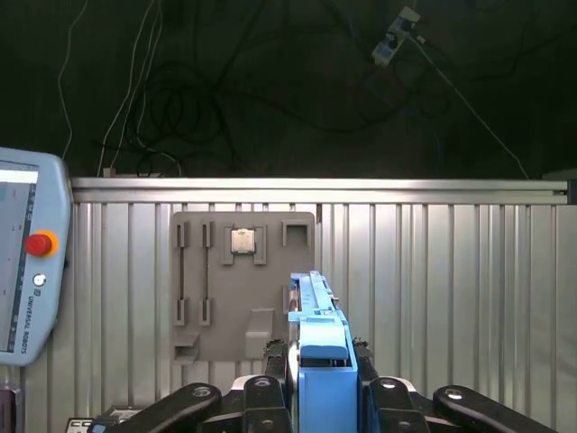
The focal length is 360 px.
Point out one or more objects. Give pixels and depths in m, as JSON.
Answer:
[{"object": "grey fixture plate", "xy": [243, 288], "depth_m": 0.519}, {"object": "teach pendant", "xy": [26, 262], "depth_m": 0.485}, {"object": "ribbed metal table", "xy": [450, 288], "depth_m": 0.535}, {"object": "small chip", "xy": [242, 240], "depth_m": 0.507}]

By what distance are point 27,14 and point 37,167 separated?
1321mm

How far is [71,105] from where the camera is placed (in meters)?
1.362

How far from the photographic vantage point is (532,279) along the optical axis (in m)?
0.538

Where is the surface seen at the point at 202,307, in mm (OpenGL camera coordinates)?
(-121, -121, -499)

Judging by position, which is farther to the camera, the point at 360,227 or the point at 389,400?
the point at 360,227

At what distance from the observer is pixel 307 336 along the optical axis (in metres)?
0.138

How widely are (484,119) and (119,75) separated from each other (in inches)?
56.15

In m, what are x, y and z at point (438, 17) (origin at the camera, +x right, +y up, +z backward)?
(0.581, 0.786, -1.364)

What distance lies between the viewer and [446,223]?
1.756ft

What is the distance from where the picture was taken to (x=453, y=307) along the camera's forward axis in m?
0.534

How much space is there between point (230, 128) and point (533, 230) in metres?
1.074

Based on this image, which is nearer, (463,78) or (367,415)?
(367,415)

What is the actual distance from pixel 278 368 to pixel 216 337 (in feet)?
1.353

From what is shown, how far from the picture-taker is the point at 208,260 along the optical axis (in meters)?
0.518

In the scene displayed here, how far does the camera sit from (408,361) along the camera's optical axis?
53.2cm

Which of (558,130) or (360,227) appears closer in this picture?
(360,227)

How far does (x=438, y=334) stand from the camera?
1.750 feet
